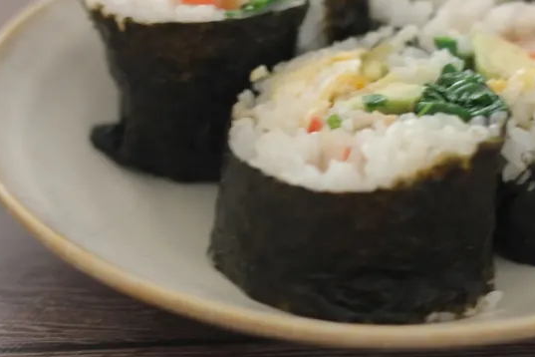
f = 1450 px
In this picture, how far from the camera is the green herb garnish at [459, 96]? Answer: ~27.2 cm.
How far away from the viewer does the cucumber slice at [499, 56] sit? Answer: ~28.9 cm.
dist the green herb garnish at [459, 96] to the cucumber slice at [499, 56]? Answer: ~2.2 cm.
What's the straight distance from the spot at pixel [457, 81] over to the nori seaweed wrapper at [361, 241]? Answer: ~3.9 cm.
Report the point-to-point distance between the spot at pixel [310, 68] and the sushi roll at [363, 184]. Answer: ~3.9 cm.
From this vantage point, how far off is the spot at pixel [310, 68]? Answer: ~28.7 cm.
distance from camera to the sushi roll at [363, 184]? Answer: ~25.6 cm.
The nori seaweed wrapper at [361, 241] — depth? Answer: ~25.9 cm.
